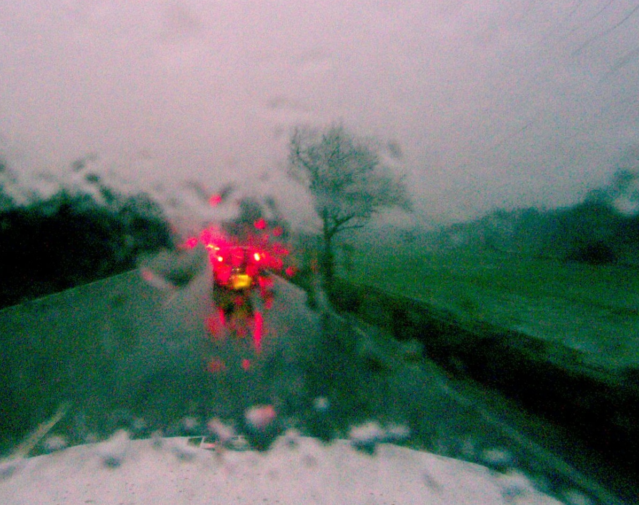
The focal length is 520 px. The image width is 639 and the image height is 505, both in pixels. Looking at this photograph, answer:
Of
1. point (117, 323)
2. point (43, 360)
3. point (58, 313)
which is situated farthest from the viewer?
point (58, 313)

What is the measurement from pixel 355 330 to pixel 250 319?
6.69 meters

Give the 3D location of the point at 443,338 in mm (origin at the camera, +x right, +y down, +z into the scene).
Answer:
(1683, 1210, 7940)

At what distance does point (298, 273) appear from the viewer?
75.7 feet

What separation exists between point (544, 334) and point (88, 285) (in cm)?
2031

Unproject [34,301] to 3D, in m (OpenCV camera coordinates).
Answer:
(-8.01, 1.37, 13.36)

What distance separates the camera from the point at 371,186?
33.0 m

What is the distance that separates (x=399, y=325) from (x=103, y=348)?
206 inches

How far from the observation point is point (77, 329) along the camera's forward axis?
880 cm

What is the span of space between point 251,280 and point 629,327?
68.5 ft

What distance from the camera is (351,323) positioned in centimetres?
986

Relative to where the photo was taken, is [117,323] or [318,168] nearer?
[117,323]

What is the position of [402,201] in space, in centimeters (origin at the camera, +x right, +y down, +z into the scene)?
(472, -314, 3325)

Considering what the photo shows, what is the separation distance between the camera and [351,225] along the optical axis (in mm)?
32825

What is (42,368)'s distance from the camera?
19.7ft

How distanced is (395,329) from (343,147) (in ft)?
86.5

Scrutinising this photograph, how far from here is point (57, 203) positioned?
33.9 metres

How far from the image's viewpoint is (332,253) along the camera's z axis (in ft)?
107

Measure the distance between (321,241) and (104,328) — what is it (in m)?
24.1

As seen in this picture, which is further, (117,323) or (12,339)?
(117,323)

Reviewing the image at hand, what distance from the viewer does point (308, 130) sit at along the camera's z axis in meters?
33.6

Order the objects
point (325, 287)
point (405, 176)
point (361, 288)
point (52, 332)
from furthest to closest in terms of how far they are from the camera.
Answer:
1. point (405, 176)
2. point (325, 287)
3. point (361, 288)
4. point (52, 332)

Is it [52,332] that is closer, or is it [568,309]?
[52,332]
